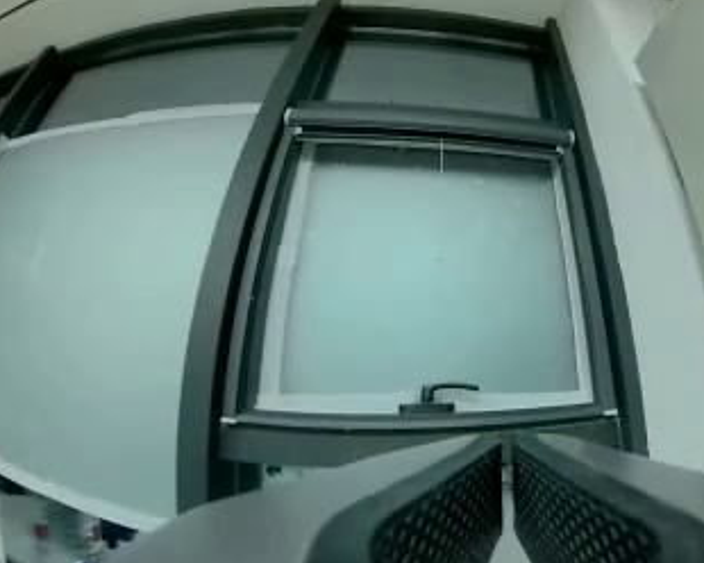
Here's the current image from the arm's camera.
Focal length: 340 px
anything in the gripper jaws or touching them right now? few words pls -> Nothing, it's empty
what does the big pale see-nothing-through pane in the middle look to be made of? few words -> Frosted glass
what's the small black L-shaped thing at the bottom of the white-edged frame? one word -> Handle
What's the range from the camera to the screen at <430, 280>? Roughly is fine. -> About 824 millimetres.
